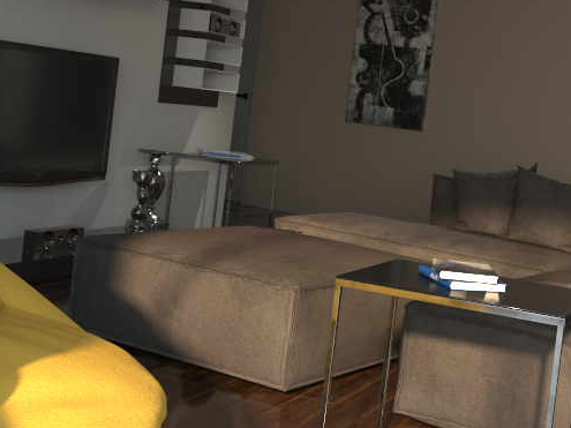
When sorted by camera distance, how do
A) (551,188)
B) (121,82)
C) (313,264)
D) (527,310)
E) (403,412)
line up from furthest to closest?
(121,82)
(551,188)
(313,264)
(403,412)
(527,310)

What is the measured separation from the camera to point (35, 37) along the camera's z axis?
5.43 m

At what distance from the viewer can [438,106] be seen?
26.7 feet

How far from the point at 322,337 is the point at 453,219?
81.7 inches

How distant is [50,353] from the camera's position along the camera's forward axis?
2.16m

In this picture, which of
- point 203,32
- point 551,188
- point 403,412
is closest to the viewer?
point 403,412

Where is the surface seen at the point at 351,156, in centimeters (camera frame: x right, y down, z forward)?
(56, -49, 864)

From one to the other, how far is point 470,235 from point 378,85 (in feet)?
12.0

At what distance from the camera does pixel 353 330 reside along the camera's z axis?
3.71 m

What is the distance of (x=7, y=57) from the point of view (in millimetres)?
5088

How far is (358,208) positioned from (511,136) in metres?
1.52

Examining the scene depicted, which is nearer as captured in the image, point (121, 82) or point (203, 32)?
point (121, 82)

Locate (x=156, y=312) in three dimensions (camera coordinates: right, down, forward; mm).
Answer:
(-450, 344, 3765)

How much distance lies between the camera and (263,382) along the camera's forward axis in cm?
353

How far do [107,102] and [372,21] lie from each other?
328cm

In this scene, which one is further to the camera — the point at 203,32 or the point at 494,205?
the point at 203,32

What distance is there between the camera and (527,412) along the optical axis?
9.95 feet

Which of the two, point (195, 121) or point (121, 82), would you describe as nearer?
point (121, 82)

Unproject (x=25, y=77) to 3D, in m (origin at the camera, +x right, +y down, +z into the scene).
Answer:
(-1.27, -0.68, 5.22)

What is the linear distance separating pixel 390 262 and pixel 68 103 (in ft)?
10.00

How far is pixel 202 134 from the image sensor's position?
276 inches

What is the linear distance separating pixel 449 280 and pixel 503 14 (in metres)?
5.61

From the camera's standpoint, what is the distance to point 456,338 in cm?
319
